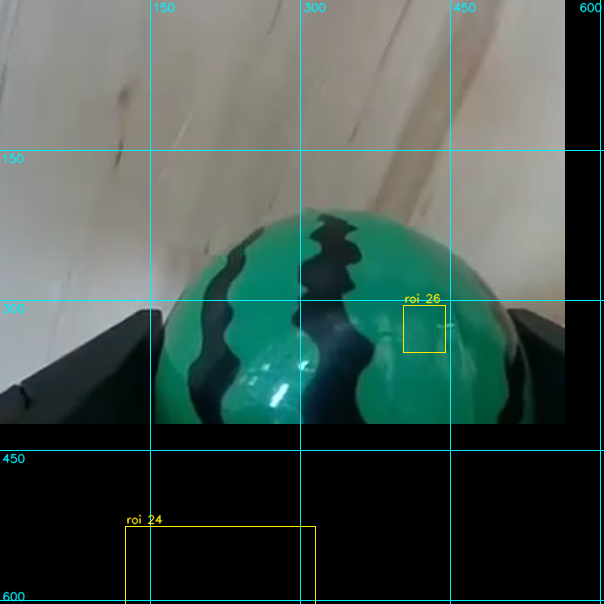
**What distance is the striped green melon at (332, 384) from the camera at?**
7.1 cm

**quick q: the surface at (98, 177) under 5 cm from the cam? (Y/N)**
N

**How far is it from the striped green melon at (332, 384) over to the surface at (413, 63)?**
7.3 cm

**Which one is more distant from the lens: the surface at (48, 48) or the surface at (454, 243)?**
The surface at (454, 243)

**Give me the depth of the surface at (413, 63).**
12.0 cm

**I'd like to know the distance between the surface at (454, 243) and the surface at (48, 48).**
9.4 cm

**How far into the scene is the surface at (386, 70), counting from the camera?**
12.0 cm

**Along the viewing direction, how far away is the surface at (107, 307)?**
13.0 cm

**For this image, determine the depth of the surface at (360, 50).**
11.8 cm

